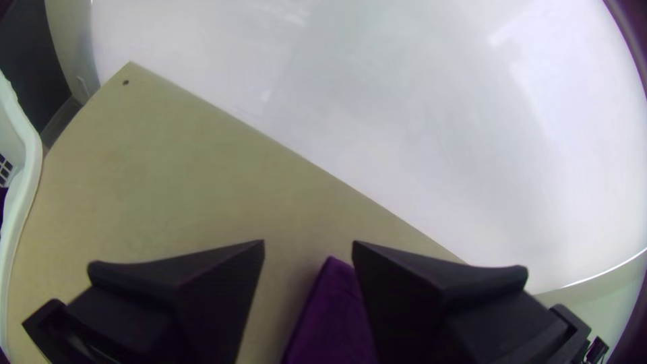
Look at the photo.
Comparing the spot at (296, 322) with the spot at (371, 56), the object at greater depth is the spot at (371, 56).
The spot at (121, 175) lies at roughly 14 centimeters from the camera.
The photo places the spot at (483, 162) at a depth of 26 centimeters.
In camera coordinates, the spot at (207, 82) has a depth of 25 centimeters.
Relative to the camera, the spot at (366, 78) is deeper than the spot at (422, 30) by 6 centimeters.
